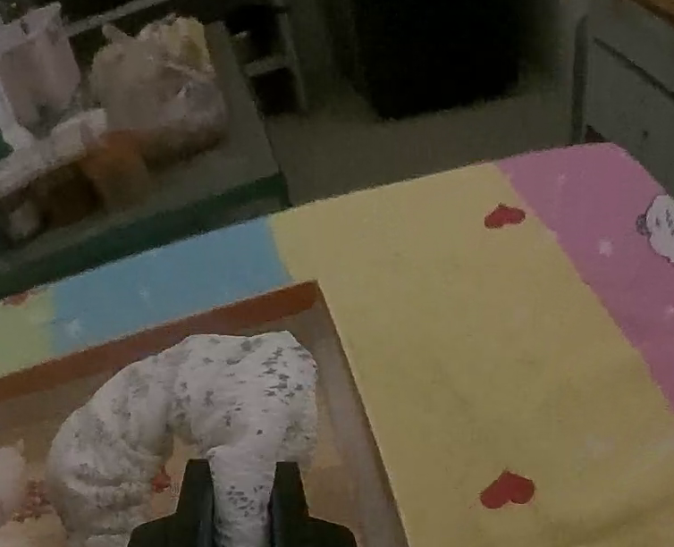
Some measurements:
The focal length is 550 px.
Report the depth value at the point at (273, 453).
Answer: approximately 11.8cm
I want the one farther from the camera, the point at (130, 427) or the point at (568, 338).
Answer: the point at (568, 338)
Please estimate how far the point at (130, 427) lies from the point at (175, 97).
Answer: approximately 80.7cm
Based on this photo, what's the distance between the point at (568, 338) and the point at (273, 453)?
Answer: approximately 14.8cm
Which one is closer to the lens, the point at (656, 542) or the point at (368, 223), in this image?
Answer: the point at (656, 542)
